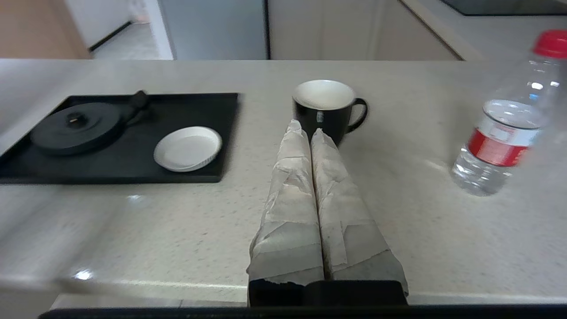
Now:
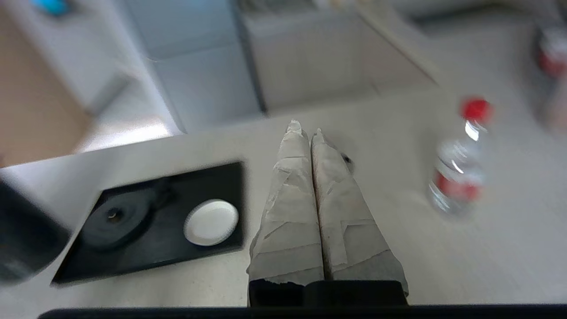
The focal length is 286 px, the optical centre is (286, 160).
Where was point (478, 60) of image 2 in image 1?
[517, 45]
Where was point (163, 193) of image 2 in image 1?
[138, 110]
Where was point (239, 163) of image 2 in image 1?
[236, 94]
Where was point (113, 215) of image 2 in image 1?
[74, 119]
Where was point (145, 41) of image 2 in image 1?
out of view
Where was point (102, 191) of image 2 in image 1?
[69, 97]
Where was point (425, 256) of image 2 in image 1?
[436, 225]
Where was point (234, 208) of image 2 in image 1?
[218, 138]
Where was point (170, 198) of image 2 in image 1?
[147, 117]
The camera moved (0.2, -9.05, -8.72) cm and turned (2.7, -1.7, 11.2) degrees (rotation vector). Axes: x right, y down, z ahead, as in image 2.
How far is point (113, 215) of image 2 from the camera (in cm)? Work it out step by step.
In image 1: (74, 119)
Lens distortion: small
Corrected for the turn = (74, 119) rotated by (-2.7, 1.7, -11.2) degrees = (85, 173)
Parallax in y = 173 - 215 = -42 px
Pixels from centre = 173 - 160 = 13 px
Depth = (focal length * move down - pixels from centre * move ahead) / parallax = (286 * (-9.05) - 13 * (-8.72)) / (-42) = (-2588.3 - (-113.36)) / (-42) = -2474.94 / (-42) = 58.9 cm
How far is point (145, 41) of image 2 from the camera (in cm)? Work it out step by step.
In image 1: out of view, so can't triangulate
Depth by eye ~ 146.0 cm
